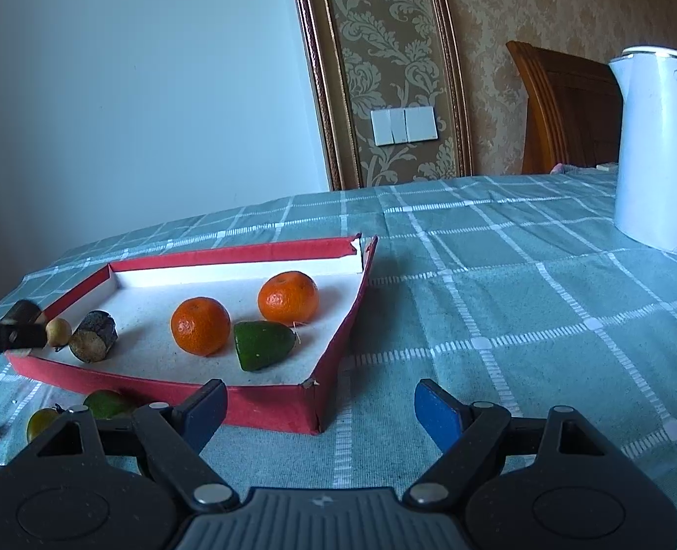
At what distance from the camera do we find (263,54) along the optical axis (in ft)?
2.60

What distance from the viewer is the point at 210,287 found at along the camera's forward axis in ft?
1.17

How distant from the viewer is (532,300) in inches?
10.21

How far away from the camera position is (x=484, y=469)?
2.56 inches

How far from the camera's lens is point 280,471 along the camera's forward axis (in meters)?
0.16

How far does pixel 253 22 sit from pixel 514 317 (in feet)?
2.96

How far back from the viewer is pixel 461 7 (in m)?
0.84

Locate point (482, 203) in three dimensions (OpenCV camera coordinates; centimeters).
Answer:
(20.6, -10.4, 49.4)

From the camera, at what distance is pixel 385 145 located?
2.900 feet

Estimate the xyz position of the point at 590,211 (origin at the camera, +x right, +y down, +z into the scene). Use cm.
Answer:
(35.5, -9.3, 42.6)

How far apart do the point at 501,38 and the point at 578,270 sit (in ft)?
3.31

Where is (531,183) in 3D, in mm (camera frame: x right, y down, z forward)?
(346, -168, 585)

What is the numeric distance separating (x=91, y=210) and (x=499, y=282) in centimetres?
96.5

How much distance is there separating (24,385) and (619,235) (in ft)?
2.16

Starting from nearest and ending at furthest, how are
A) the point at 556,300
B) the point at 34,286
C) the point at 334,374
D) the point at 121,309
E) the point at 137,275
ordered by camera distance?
the point at 334,374, the point at 556,300, the point at 121,309, the point at 137,275, the point at 34,286

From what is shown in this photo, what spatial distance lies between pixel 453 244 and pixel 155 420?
0.35 meters

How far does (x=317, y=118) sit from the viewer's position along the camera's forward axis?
2.680 feet

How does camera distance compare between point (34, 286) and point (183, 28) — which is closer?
point (34, 286)

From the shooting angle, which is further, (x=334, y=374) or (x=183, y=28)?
(x=183, y=28)

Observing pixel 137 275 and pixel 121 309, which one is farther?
pixel 137 275

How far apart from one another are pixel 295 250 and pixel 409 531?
308mm

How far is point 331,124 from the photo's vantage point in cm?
82.5

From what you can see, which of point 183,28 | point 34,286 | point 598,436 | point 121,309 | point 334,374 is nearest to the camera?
point 598,436
